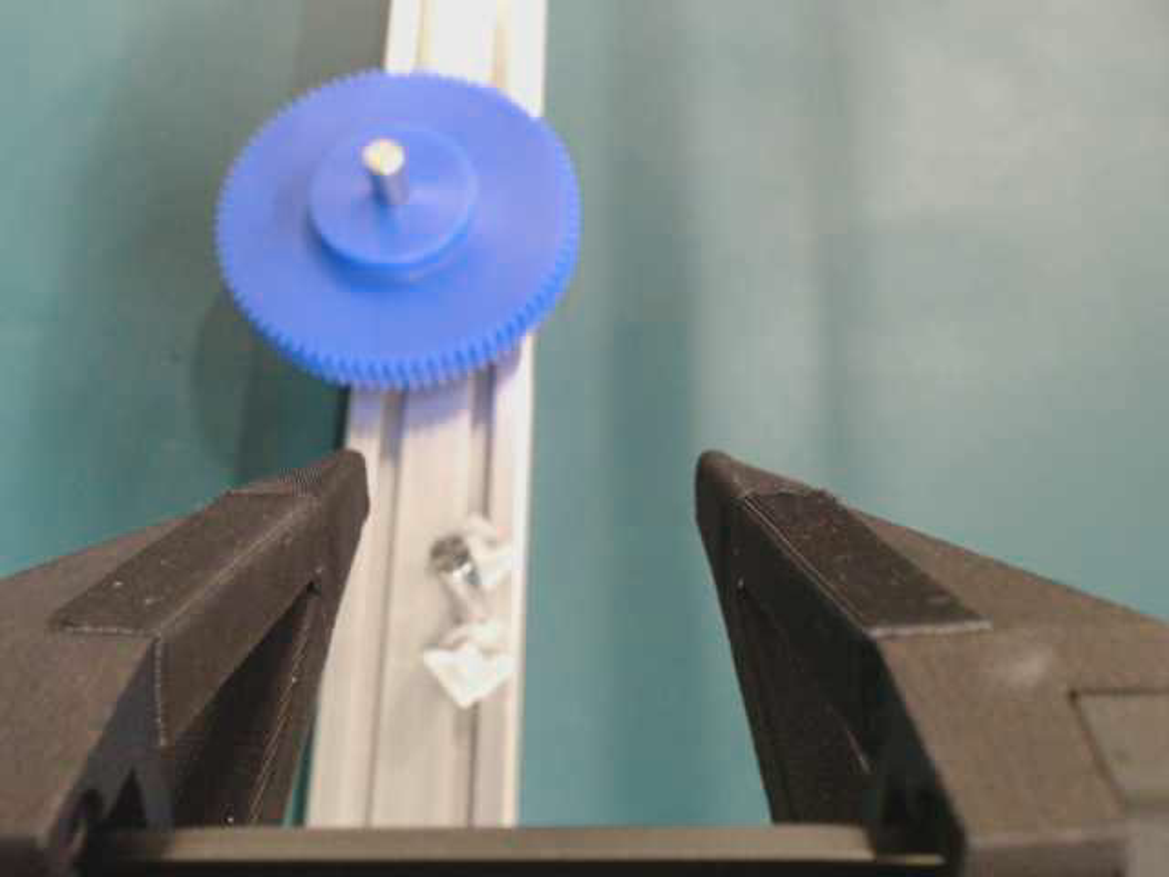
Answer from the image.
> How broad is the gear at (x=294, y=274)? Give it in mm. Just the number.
121
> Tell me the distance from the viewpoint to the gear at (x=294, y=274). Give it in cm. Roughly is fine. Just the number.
37
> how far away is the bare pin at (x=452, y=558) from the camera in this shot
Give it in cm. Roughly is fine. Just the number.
31
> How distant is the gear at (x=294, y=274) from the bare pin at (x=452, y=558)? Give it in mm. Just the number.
120
